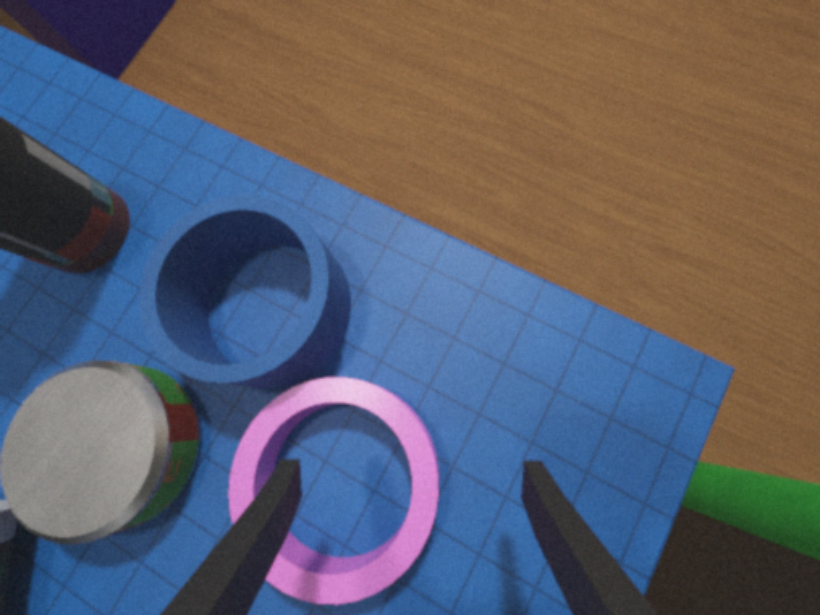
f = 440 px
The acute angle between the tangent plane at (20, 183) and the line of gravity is 0 deg.
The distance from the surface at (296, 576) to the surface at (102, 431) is 11.5 cm.
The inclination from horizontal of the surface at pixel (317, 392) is 0 deg.
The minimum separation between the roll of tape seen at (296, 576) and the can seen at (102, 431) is 3.0 cm.
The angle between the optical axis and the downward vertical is 15 deg.
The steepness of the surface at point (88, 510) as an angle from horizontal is 0 deg.
